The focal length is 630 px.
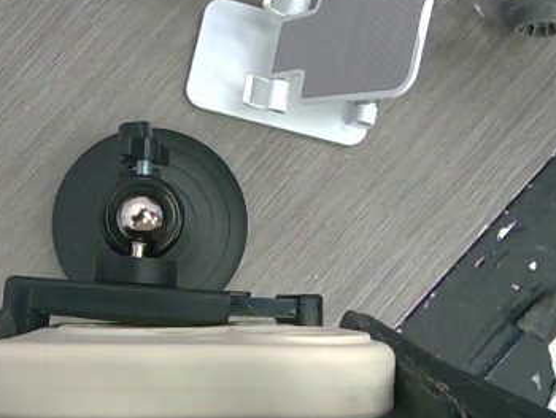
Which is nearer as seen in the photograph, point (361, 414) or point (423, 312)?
point (361, 414)

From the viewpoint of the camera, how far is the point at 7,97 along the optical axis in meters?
0.349

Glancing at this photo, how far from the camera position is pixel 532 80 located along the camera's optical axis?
415 millimetres

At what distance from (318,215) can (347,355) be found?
283mm

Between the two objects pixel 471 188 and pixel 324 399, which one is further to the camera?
pixel 471 188

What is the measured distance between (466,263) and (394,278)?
0.046 m

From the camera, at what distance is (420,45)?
0.877ft

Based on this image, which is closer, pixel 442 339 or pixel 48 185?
pixel 48 185

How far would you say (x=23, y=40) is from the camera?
352mm

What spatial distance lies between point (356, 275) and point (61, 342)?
303 mm

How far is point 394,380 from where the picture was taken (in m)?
0.107

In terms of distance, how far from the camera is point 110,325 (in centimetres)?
17.3

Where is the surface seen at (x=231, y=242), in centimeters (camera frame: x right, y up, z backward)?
(-2.7, -1.9, -35.8)

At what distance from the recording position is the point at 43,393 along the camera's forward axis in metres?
0.091

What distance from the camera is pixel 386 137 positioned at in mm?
394

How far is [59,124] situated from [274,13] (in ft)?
0.447

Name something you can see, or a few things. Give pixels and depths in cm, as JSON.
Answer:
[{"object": "beige phone", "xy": [177, 380], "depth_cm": 9.4}, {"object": "silver stand", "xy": [329, 45], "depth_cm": 30.7}]

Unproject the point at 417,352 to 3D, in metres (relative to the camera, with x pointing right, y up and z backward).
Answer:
(0.025, -0.026, -0.116)
